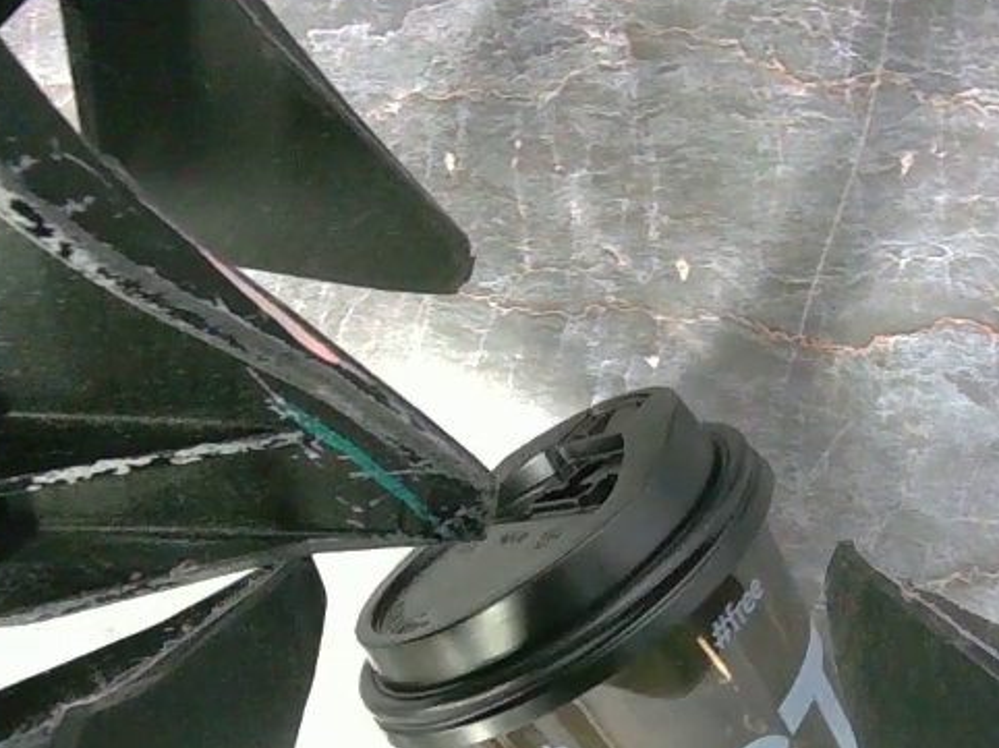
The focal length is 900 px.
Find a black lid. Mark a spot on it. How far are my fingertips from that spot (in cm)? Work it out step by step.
Where the fingertips would meet: pixel (572, 570), depth ≈ 15.0 cm
Black lid: pixel (633, 485), depth ≈ 15.1 cm
Ahead = object depth − fingertip depth = 15.1 − 15.0 = 0.1 cm
Right of the fingertips ≈ 1.0 cm
Down from the fingertips ≈ -1.4 cm
Distance = √(ahead² + right² + down²) = √(0.1² + 1.0² + (-1.4)²) = 1.7 cm
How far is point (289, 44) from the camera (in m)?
0.168
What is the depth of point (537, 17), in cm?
23.6
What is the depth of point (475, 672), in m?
0.140
